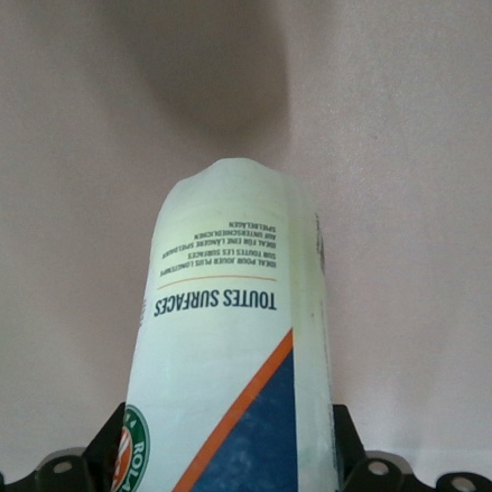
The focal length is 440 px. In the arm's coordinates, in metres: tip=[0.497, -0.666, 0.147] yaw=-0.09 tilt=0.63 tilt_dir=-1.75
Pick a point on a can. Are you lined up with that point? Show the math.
Can: at (228, 370)
Spot straight below the gripper: (257, 214)
Gap right in the image ≈ 0.003 m
Gap up in the image ≈ 0.055 m (measured in the arm's xy plane; from this camera angle, the point appears below the landing spot)
Image right, in the arm's axes = (cos(yaw), sin(yaw)) = (cos(-0.09), sin(-0.09)) = (0.996, -0.090)
Image up, in the arm's axes = (-sin(yaw), cos(yaw)) = (0.090, 0.996)
Move = gap right × image right + gap up × image up = 0.003 × (0.996, -0.090) + 0.055 × (0.090, 0.996) = (0.008, 0.055) m
Goal = tip + move = (0.497, -0.666) + (0.008, 0.055) = (0.505, -0.611) m
Distance to move = √(0.008² + 0.055²) = 0.056 m
Lined up (within 0.02 m)? 0.056 ≥ 0.02, so no
